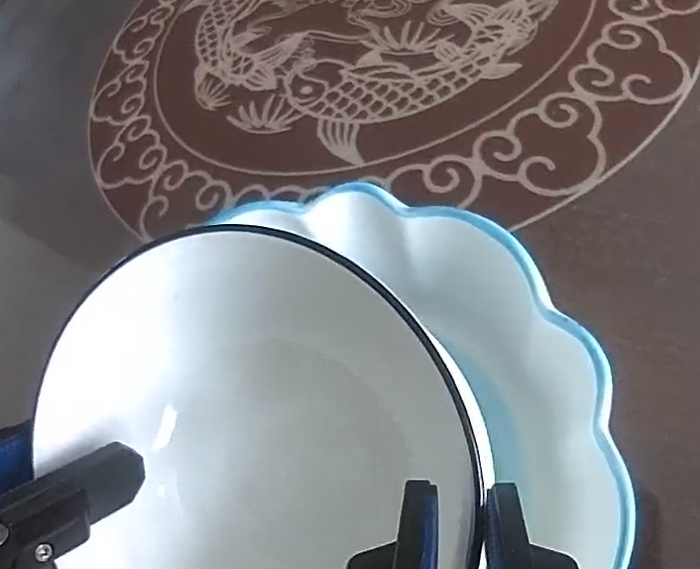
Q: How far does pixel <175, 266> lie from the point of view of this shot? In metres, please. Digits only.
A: 0.140
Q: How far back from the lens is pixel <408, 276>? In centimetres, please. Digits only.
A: 19.1
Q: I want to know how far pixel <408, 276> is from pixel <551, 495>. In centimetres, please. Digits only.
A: 7.9
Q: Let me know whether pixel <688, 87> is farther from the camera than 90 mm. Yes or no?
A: Yes
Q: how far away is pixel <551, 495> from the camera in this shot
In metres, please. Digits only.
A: 0.153
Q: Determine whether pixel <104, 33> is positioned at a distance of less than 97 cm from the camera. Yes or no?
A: Yes
